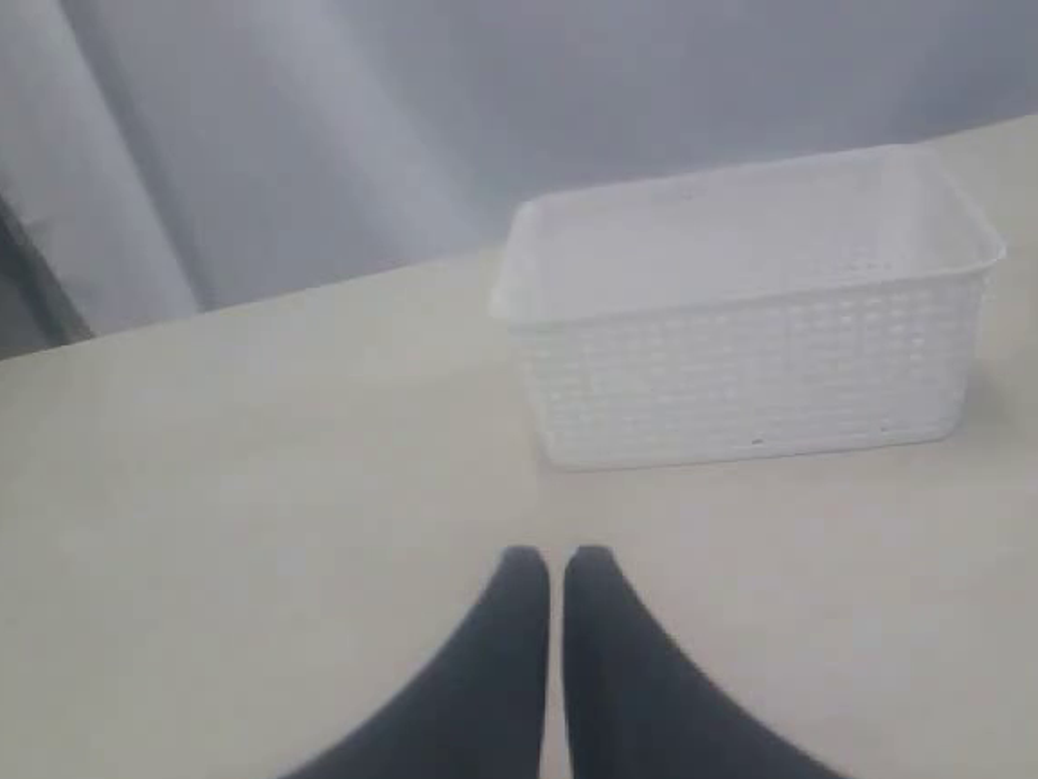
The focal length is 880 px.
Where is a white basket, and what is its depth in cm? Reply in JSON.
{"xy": [778, 306], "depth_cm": 36.4}
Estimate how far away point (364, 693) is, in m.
0.34
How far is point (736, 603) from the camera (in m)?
0.34
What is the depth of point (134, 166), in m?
0.66
